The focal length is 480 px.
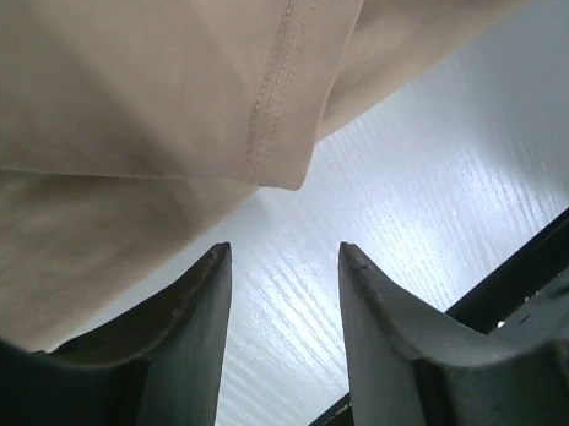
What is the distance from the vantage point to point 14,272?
141mm

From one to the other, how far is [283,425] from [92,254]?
0.128 m

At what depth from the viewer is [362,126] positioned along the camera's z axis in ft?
0.554

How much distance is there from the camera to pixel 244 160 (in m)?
0.147

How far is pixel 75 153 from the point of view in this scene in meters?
0.133

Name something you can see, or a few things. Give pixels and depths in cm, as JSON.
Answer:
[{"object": "white table", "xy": [433, 205], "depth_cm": 20.1}]

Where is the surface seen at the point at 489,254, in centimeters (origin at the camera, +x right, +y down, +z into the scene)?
(10.1, 2.0, 23.3)

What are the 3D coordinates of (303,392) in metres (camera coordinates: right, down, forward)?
(0.008, 0.082, 0.218)

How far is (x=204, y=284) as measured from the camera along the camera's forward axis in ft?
0.346

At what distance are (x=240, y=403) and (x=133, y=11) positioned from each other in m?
0.158

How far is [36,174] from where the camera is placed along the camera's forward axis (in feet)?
0.450

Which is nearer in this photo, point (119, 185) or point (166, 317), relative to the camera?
point (166, 317)

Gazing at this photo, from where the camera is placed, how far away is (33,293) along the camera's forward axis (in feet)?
0.475

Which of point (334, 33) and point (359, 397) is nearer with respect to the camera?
point (359, 397)

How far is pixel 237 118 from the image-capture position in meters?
0.141

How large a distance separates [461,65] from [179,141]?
0.361ft

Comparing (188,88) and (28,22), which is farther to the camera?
(188,88)

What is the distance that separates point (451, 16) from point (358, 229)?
0.085m
